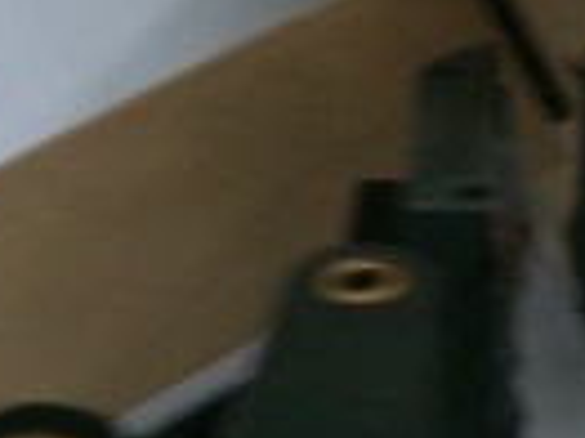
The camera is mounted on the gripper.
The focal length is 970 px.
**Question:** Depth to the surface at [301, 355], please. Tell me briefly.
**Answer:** Roughly 6.7 centimetres from the viewpoint.

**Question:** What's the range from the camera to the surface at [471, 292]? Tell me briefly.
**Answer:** Approximately 8.1 centimetres.

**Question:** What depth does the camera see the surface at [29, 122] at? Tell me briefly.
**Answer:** It's 27.5 centimetres away.

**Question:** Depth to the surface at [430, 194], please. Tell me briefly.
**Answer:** That's 8.4 centimetres.

